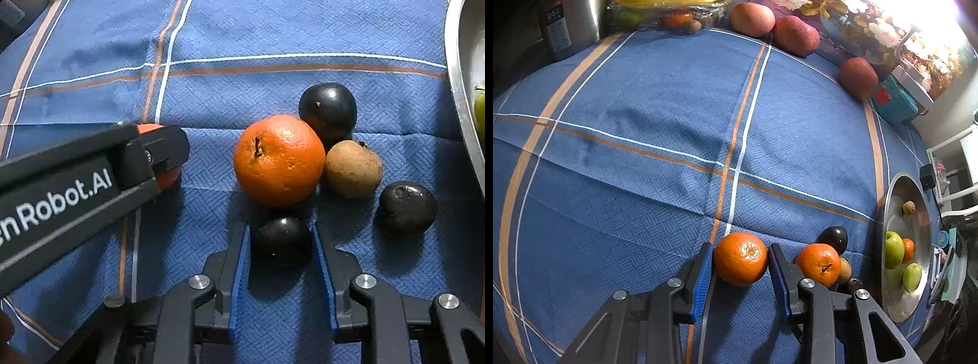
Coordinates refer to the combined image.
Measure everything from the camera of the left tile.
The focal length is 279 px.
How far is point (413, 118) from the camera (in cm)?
13.2
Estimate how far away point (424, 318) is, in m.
0.064
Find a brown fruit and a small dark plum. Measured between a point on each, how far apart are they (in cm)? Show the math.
Brown fruit: at (352, 169), depth ~ 11.2 cm
Small dark plum: at (281, 241), depth ~ 11.2 cm
Offset in the image plane ~ 4.2 cm
Depth offset = 11.2 - 11.2 = 0.0 cm
Straight-line distance = sqrt(offset in the image plane**2 + depth offset**2) = sqrt(4.2**2 + 0.0**2) = 4.2 cm
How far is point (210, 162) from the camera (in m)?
0.144
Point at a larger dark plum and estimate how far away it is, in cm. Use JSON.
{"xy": [326, 112], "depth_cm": 12.1}
